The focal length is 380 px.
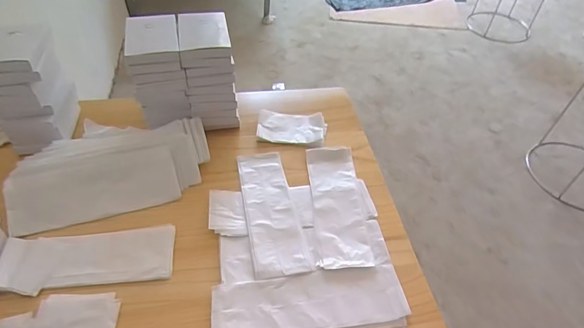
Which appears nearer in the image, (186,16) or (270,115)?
(186,16)

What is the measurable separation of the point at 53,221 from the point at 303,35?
148.4 centimetres

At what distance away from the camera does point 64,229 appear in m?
0.575

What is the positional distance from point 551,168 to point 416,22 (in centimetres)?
107.7

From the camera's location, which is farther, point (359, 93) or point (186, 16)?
point (359, 93)

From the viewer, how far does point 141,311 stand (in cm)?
50.6

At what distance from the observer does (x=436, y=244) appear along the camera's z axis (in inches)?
43.56

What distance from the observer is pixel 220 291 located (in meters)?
0.524

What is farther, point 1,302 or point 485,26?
point 485,26

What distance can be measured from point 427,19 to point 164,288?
6.450ft

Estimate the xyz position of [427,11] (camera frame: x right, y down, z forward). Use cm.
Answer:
(71.1, -80.1, 201.5)

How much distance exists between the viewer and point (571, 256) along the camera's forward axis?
1.091m

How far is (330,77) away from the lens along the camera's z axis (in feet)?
5.368

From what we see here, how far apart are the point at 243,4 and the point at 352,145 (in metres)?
1.407

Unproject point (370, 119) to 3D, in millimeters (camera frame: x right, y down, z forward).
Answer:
(299, -170, 1471)

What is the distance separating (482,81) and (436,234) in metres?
0.832

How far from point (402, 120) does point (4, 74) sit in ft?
4.062

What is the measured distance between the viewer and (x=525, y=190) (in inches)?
49.63

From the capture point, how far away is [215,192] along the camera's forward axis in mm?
633

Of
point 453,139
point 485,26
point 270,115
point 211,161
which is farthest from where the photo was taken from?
point 485,26

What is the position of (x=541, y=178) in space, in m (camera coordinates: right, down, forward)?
(0.836, 0.047, 1.287)

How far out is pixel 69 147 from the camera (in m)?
0.625

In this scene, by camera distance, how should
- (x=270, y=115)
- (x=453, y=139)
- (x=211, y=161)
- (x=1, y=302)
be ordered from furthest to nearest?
1. (x=453, y=139)
2. (x=270, y=115)
3. (x=211, y=161)
4. (x=1, y=302)
